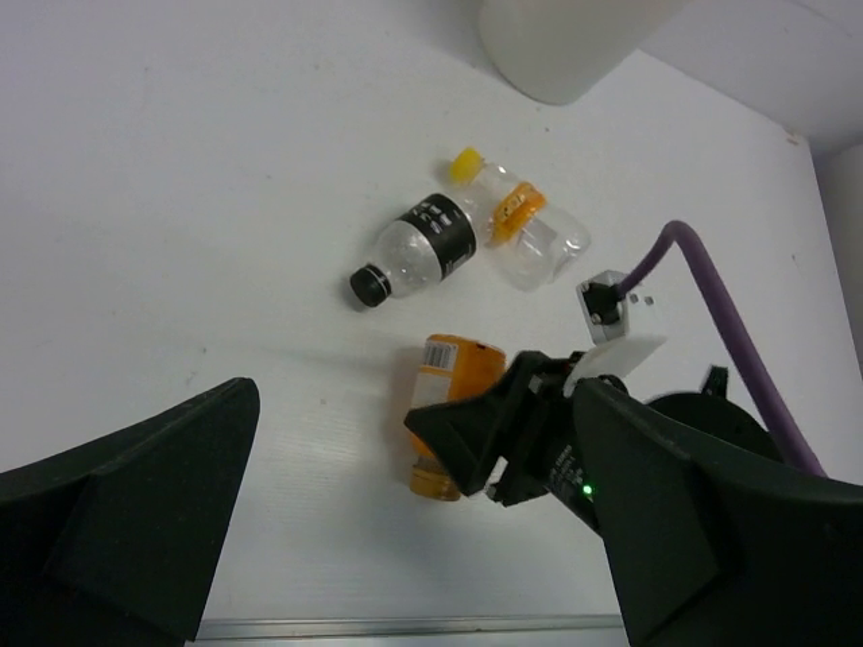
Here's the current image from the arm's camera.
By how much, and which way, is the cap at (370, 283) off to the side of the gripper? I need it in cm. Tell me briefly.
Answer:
I'd say 4.4 cm to the left.
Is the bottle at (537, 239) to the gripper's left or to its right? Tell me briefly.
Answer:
Right!
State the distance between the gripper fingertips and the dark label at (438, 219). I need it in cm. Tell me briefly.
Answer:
Looks like 28.8 cm.
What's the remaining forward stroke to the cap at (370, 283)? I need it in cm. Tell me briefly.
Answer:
Estimated 20.3 cm.
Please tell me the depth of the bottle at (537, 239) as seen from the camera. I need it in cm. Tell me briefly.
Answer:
Its depth is about 52.2 cm.
